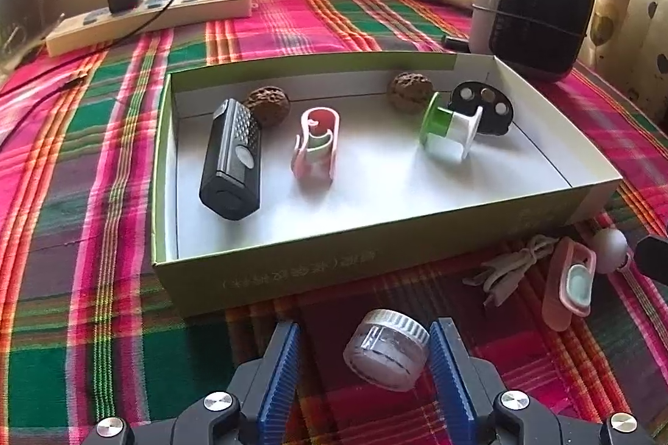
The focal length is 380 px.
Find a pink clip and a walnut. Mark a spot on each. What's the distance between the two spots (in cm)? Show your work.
Pink clip: pixel (318, 122), depth ~ 19.9 cm
Walnut: pixel (267, 103), depth ~ 19.7 cm
Offset in the image plane ~ 3.2 cm
Depth offset = 19.9 - 19.7 = 0.2 cm
Total distance = sqrt(offset in the image plane**2 + depth offset**2) = sqrt(3.2**2 + 0.2**2) = 3.2 cm
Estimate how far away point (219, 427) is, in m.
0.069
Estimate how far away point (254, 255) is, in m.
0.120
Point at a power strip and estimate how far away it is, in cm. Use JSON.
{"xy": [230, 1], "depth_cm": 33.1}
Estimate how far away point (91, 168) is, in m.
0.182
